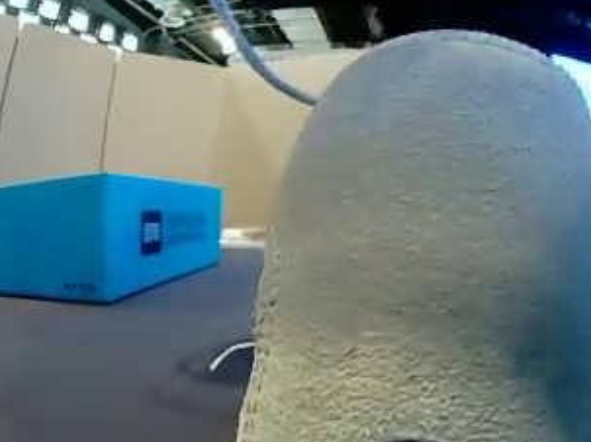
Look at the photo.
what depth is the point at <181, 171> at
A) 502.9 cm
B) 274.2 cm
B)
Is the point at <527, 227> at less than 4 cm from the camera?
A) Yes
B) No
B)
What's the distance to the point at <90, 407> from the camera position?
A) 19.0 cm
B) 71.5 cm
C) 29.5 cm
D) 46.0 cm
A)
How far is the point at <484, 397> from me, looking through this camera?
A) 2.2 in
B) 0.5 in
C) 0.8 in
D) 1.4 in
A)
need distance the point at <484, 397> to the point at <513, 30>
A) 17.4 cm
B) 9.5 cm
B)
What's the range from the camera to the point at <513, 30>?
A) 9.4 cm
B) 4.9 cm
A)
